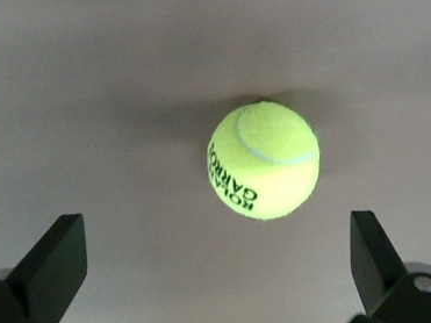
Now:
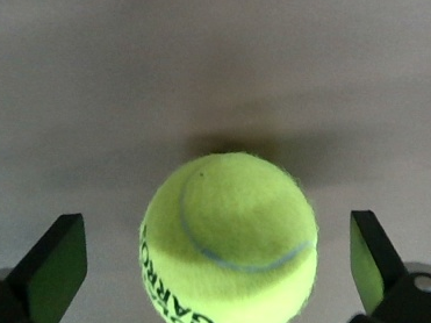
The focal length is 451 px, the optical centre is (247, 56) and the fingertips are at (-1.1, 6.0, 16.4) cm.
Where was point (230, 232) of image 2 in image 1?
[268, 142]
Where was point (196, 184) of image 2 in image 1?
[246, 116]
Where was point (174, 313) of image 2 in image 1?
[232, 190]
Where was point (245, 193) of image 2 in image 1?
[276, 122]
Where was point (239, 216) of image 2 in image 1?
[273, 134]
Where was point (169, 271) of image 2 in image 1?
[230, 163]
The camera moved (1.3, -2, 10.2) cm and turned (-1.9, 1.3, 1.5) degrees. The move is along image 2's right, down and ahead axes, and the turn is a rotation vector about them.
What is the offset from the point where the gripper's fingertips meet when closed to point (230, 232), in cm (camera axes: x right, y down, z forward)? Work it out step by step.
In image 1: (268, 142)
Lens distortion: small
Without the rotation = (268, 142) rotated by (1.9, -1.3, -1.5) degrees = (260, 126)
Parallax in y = 126 − 232 = -106 px
Pixels from centre = 126 − 56 = 70 px
Depth = (focal length × move down − pixels from centre × move ahead) / parallax = (451 × (-2) − 70 × 10.2) / (-106) = (-902 − 714) / (-106) = -1616 / (-106) = 15.2 cm
Right of the camera = (x − centre x) × depth / focal length = (230 − 247) × 15.2 / 451 = -0.6 cm
Down from the camera = (y − centre y) × depth / focal length = (232 − 56) × 15.2 / 451 = 5.9 cm
From the fingertips = (right, down, depth) − fingertips = (-0.6, 5.9, 15.2) − (-1.1, 6.0, 16.4) = (0.5, -0.1, -1.2) cm
Between the fingers? yes
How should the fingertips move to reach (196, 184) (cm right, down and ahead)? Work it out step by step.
In image 1: (246, 116)
Lens distortion: small
Without the rotation = (246, 116) rotated by (1.9, -1.3, -1.5) degrees = (237, 101)
Parallax in y = 101 − 184 = -83 px
Pixels from centre = 101 − 56 = 45 px
Depth = (focal length × move down − pixels from centre × move ahead) / parallax = (451 × (-2) − 45 × 10.2) / (-83) = (-902 − 459) / (-83) = -1361 / (-83) = 16.4 cm
Right of the camera = (x − centre x) × depth / focal length = (196 − 247) × 16.4 / 451 = -1.9 cm
Down from the camera = (y − centre y) × depth / focal length = (184 − 56) × 16.4 / 451 = 4.7 cm
From the fingertips = (right, down, depth) − fingertips = (-1.9, 4.7, 16.4) − (-1.1, 6.0, 16.4) = (-0.8, -1.3, 0.0) cm
Between the fingers? maybe
